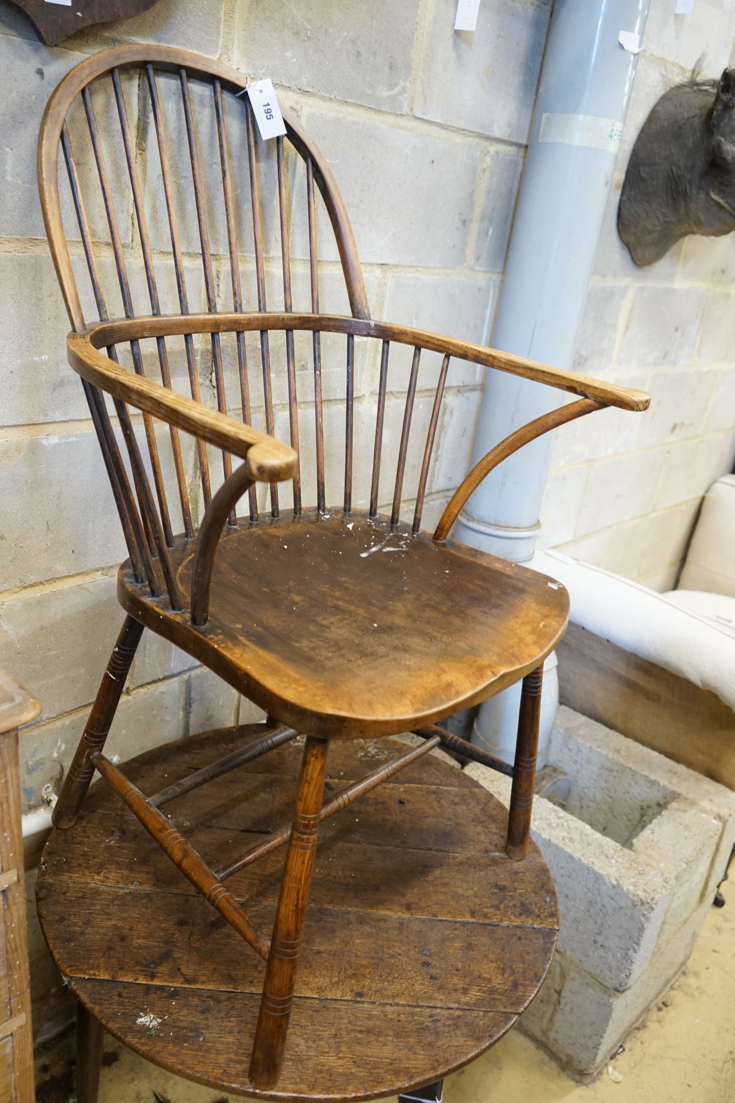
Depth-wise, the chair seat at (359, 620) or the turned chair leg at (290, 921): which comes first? turned chair leg
